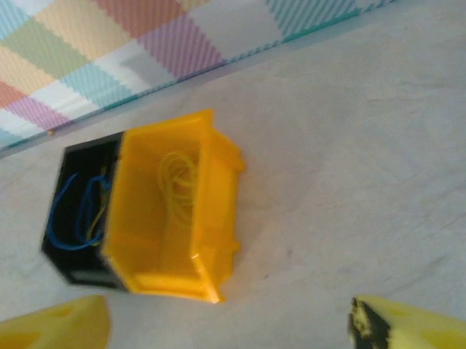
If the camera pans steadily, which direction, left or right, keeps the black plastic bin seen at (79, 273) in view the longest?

left

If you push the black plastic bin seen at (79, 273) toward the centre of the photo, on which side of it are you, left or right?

left

